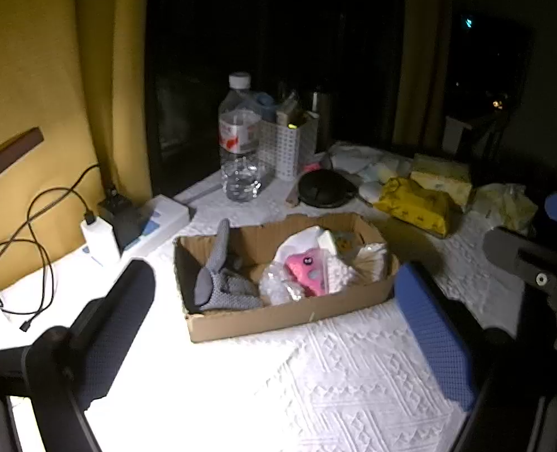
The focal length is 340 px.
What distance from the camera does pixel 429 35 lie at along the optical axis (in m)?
0.790

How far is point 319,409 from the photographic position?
32.6cm

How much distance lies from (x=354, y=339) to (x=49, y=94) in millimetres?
452

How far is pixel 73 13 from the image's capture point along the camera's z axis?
251 millimetres

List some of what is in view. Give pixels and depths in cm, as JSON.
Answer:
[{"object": "shallow cardboard box", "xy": [291, 316], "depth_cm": 38.6}]

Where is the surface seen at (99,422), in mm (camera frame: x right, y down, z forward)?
(-181, 213, 279)

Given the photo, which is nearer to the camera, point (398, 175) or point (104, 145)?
point (104, 145)

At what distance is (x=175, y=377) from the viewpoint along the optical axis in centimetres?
34.1

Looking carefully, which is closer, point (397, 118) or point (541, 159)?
point (397, 118)

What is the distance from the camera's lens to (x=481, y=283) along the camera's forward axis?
1.534ft

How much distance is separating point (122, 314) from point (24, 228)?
386mm

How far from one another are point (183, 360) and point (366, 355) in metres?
0.210

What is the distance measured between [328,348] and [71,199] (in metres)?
0.377

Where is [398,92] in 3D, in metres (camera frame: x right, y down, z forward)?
(0.356, -0.382, 0.905)

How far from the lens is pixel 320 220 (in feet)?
1.565

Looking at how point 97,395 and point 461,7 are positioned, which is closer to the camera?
point 97,395

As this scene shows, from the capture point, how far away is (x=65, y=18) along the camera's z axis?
0.811ft

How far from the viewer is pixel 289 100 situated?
603mm
